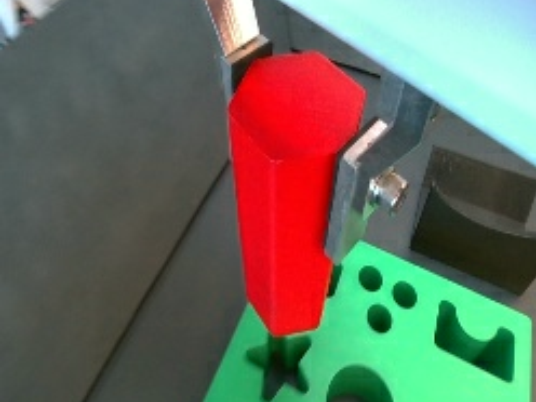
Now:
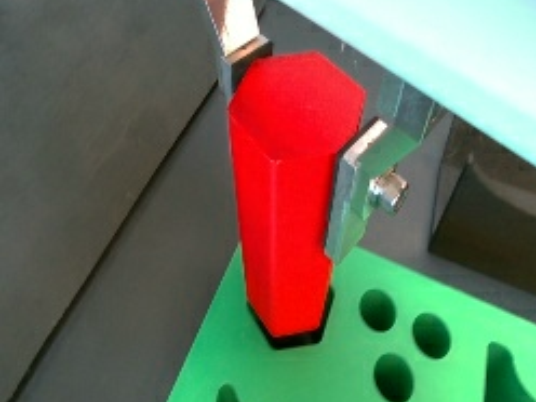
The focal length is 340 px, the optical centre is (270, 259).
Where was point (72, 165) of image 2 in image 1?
[160, 178]
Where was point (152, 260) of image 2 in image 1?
[212, 247]
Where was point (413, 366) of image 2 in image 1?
[392, 312]
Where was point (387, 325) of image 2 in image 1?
[377, 287]
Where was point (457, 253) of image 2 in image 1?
[429, 250]
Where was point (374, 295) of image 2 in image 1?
[369, 269]
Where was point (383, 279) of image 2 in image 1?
[375, 260]
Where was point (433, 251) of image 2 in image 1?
[413, 248]
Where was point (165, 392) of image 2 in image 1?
[226, 333]
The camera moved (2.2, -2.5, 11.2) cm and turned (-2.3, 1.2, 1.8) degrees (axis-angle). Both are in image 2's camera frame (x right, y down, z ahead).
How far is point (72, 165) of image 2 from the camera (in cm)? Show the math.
Match in image 1: (160, 178)
Lens distortion: small, but non-square pixels can throw off triangulation
Depth ≈ 26.5 cm
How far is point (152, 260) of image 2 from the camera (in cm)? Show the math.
Match in image 1: (212, 247)
Lens distortion: small
With the camera's turn undone = (212, 247) rotated by (2.3, -1.2, -1.8) degrees = (204, 235)
Disparity in x = 204 − 152 = 52 px
Pixels from centre = 204 − 270 = -66 px
Depth = (focal length × move right − pixels from centre × move ahead) / disparity = (340 × 2.2 − (-66) × 11.2) / 52 = (748 − (-739.2)) / 52 = 1487.2 / 52 = 28.6 cm
